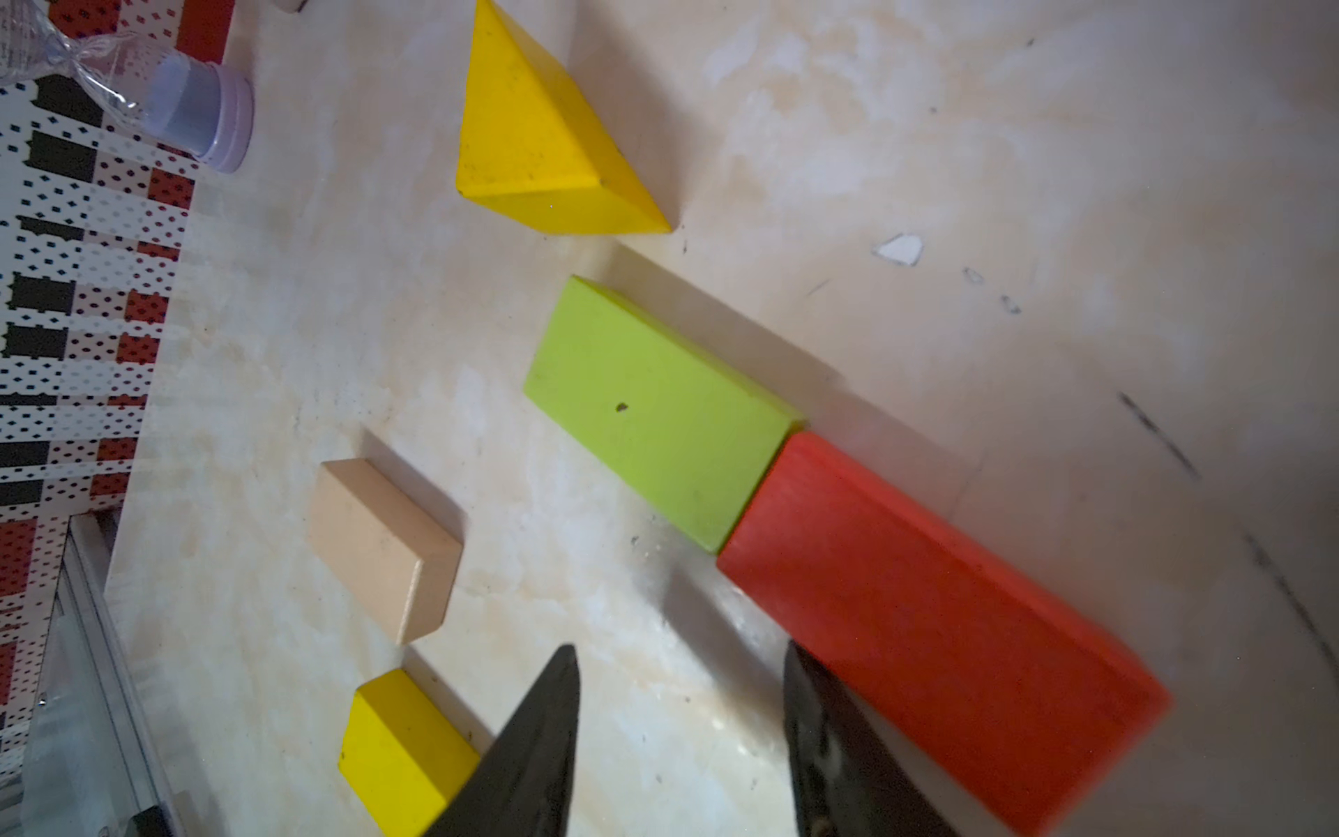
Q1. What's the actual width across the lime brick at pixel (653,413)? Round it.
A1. Approx. 3 centimetres.

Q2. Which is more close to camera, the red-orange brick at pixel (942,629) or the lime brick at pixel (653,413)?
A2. The red-orange brick.

